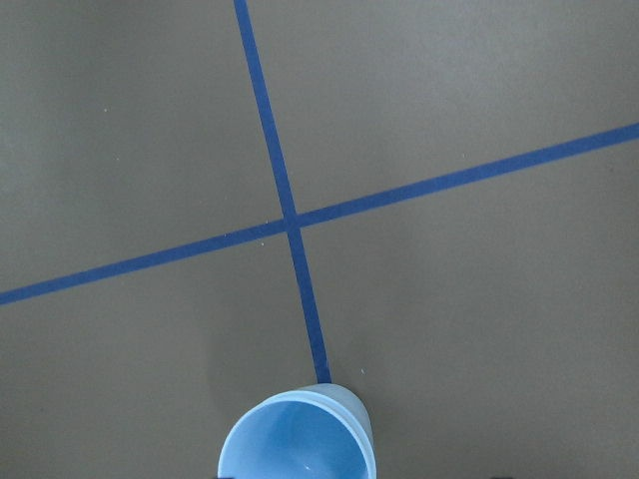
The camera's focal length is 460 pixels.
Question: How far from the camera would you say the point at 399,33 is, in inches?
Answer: Its depth is about 13.4 inches.

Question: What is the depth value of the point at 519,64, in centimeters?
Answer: Approximately 32.2 centimeters.

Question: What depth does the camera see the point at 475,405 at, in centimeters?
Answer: About 30.1 centimeters from the camera.

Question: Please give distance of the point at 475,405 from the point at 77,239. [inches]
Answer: They're about 12.8 inches apart.

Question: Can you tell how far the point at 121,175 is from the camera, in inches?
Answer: Maybe 14.6 inches.

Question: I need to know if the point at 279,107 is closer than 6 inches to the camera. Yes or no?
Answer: no

